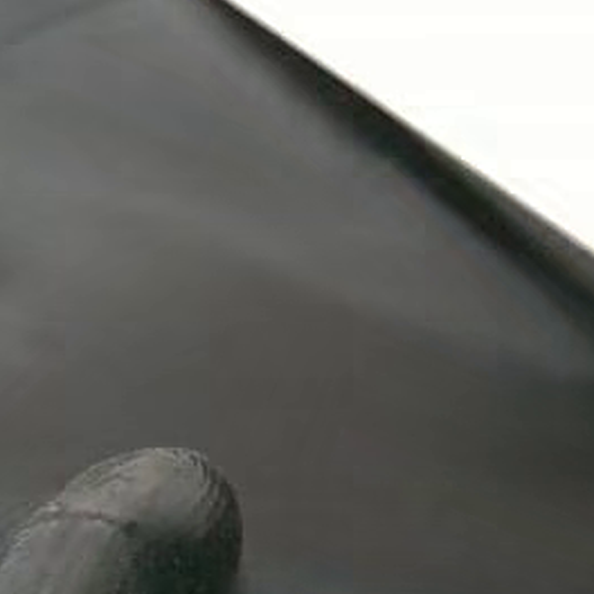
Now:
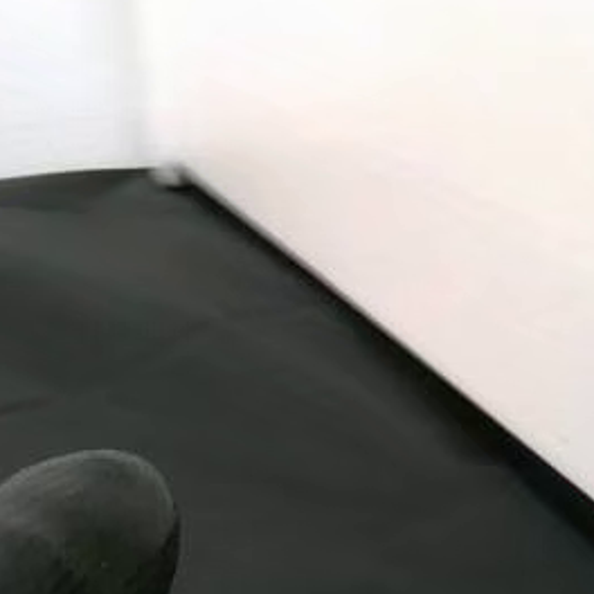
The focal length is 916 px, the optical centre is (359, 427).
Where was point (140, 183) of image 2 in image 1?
out of view
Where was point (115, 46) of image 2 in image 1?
out of view
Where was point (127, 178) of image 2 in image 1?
out of view
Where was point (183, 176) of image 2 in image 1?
out of view
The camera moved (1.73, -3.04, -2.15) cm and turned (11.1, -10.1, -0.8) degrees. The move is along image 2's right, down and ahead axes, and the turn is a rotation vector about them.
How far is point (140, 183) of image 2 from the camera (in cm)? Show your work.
Match in image 1: out of view, so can't triangulate
Estimated depth ≈ 51.5 cm
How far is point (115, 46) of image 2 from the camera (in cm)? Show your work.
Match in image 1: out of view, so can't triangulate
Estimated depth ≈ 54.3 cm
